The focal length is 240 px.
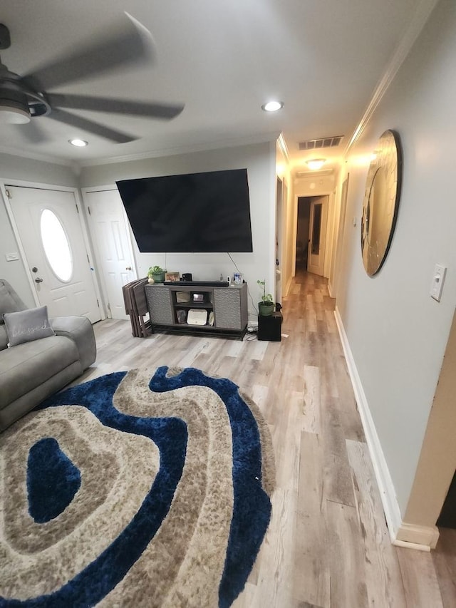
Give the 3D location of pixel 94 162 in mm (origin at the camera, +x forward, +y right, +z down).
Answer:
(3498, -1937, -2055)

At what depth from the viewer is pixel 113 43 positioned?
3.77ft

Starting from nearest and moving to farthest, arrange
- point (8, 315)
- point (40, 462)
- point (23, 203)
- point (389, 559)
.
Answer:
point (389, 559), point (40, 462), point (8, 315), point (23, 203)

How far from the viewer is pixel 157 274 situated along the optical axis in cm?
346

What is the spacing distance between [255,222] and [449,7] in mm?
2203

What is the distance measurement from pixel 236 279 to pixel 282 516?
249cm

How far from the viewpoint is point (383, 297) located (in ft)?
5.15

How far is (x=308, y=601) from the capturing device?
968 mm

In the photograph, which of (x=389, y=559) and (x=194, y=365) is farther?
(x=194, y=365)

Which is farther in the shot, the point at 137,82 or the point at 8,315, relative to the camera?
the point at 8,315

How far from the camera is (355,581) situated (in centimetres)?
102

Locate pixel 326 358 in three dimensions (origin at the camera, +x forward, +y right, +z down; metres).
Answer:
(2.64, 1.08, 0.60)

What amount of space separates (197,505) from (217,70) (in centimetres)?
258

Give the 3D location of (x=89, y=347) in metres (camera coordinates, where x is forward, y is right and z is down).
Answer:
(2.60, -1.49, 0.47)

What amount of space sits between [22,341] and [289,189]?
446cm

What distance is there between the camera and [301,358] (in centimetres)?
268

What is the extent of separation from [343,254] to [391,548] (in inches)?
120

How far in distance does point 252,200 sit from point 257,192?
0.11 m

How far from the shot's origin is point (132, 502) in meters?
1.32

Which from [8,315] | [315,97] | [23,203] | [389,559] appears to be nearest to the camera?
[389,559]

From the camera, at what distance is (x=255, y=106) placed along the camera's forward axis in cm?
207

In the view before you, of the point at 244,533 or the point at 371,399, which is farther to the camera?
the point at 371,399

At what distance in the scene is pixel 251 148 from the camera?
2.87 meters
